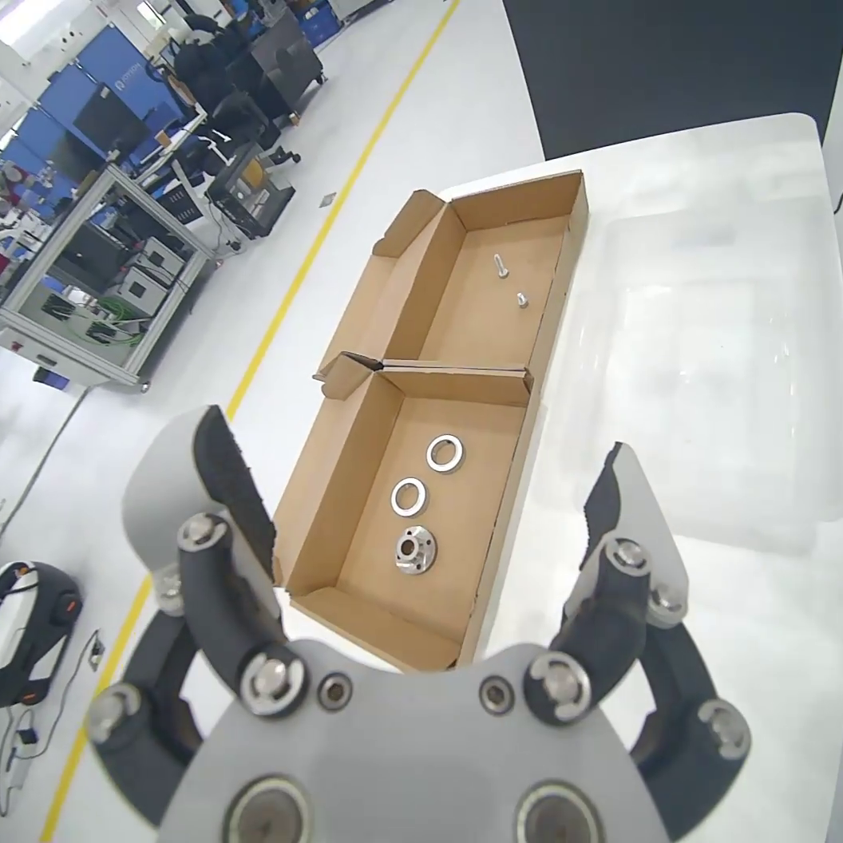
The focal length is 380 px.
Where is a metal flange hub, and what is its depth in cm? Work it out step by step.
Pixel: (413, 550)
Edge pixels: (412, 574), (419, 526)
Size in the image = √((419 - 412)² + (574 - 526)²) = 49 px
Physical size ≈ 5.6 cm
Depth = focal length · physical size / size in the image = 380 · 5.6 / 49 = 43.4 cm
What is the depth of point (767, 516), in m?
0.317
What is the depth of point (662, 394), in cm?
40.1
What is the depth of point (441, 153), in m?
2.093
